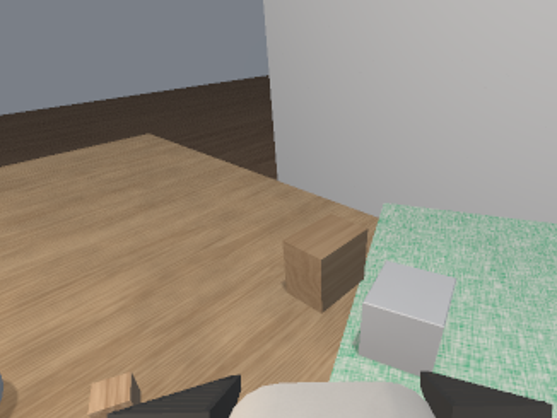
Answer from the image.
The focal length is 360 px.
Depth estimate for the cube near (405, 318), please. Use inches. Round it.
~8 in.
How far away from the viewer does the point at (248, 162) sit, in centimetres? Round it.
~248 cm.
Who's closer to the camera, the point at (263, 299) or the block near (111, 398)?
The block near (111, 398).
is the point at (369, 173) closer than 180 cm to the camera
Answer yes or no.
Yes.
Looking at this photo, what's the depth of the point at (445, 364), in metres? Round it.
~0.23 m.
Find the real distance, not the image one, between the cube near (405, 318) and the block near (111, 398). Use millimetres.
~184 mm.
